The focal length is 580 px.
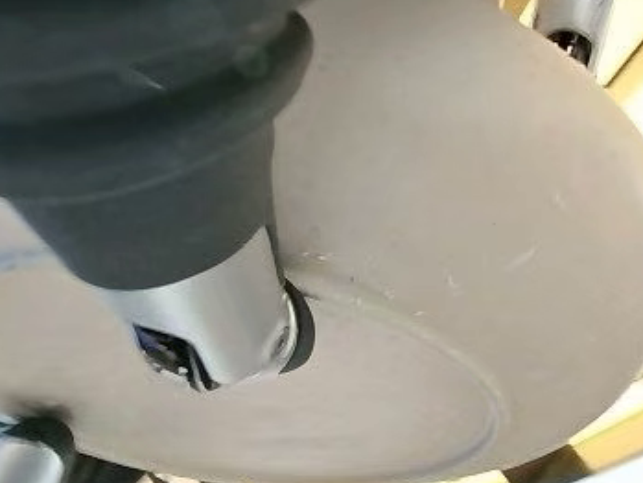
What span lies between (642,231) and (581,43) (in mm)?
47

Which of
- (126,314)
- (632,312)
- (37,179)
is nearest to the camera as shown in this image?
(37,179)

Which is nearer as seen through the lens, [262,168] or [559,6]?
[262,168]

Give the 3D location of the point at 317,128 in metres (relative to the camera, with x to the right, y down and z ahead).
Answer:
(0.000, -0.018, 0.092)

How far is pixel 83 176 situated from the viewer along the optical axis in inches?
2.30

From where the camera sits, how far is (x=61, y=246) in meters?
0.072

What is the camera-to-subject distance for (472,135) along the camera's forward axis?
0.093m

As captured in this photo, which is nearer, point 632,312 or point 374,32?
point 374,32

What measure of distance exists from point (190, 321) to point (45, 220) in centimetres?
2.5

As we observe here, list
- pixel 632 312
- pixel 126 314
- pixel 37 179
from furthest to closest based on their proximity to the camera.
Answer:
pixel 632 312 → pixel 126 314 → pixel 37 179

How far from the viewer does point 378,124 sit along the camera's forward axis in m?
0.092

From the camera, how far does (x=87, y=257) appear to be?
0.238 feet

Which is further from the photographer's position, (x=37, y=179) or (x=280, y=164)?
(x=280, y=164)

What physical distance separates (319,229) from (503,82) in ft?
0.128

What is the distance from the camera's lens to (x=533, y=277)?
11.0 centimetres

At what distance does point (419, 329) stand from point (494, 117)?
0.046 m

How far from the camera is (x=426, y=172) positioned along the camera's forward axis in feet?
0.315

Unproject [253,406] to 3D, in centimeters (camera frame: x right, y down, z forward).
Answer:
(-1.8, 4.6, 16.7)

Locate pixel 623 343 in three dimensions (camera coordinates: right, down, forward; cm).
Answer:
(6.7, 2.3, 12.4)

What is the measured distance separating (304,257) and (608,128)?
58 millimetres

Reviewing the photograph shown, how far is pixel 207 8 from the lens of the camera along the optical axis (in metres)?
0.052

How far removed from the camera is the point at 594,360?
128 millimetres

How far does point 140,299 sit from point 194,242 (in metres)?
0.012
